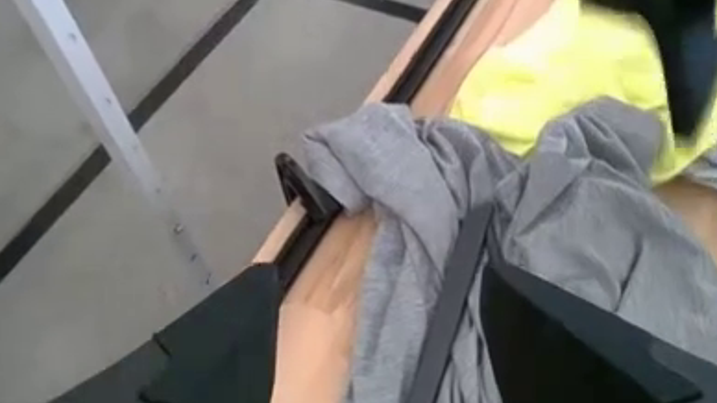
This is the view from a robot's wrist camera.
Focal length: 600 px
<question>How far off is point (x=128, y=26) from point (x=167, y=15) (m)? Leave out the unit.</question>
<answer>0.14</answer>
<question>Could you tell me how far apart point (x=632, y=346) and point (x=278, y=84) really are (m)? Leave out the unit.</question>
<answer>1.79</answer>
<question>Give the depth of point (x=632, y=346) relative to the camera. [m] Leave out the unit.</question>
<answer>0.07</answer>
